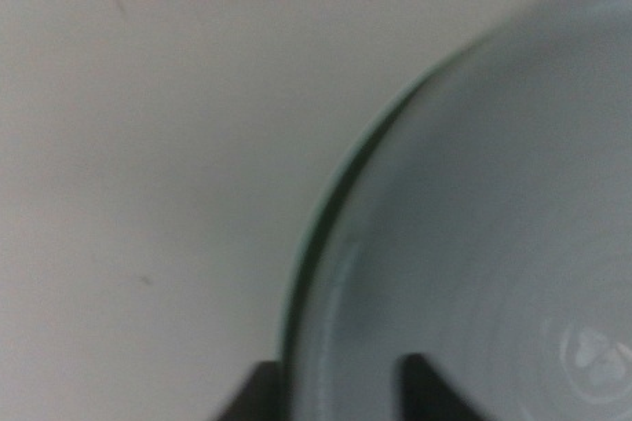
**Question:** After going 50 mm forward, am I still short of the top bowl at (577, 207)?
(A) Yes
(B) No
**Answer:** A

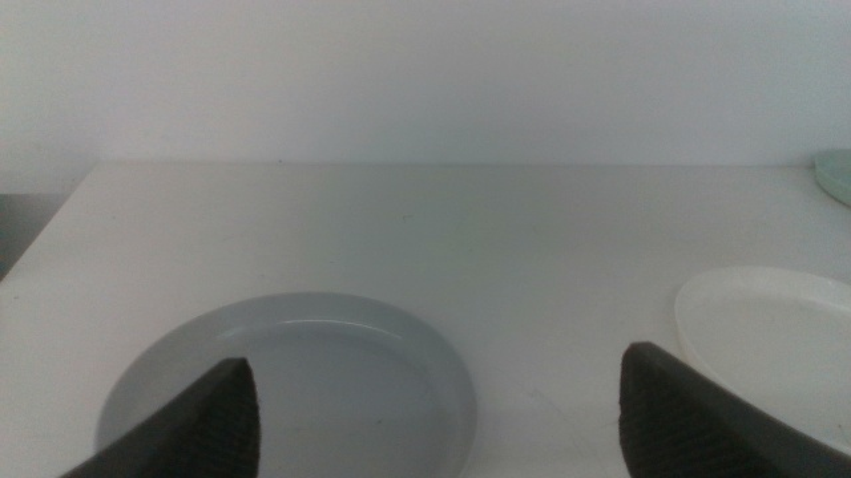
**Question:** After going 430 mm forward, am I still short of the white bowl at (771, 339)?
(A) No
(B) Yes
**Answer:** A

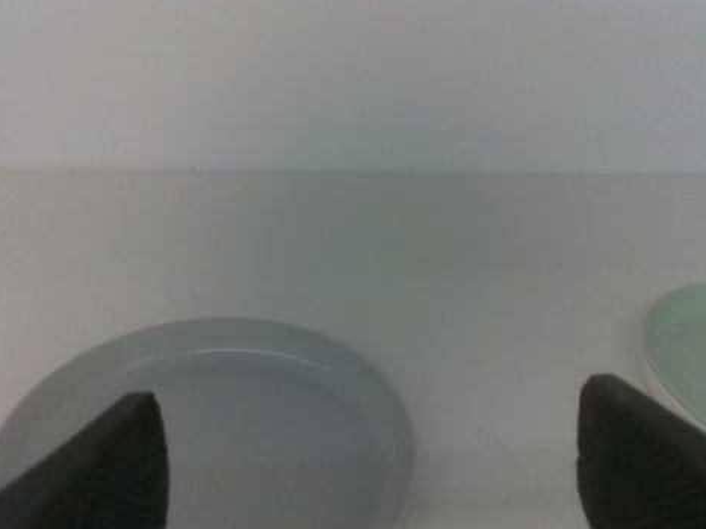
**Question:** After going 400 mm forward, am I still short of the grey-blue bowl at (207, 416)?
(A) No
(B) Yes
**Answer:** A

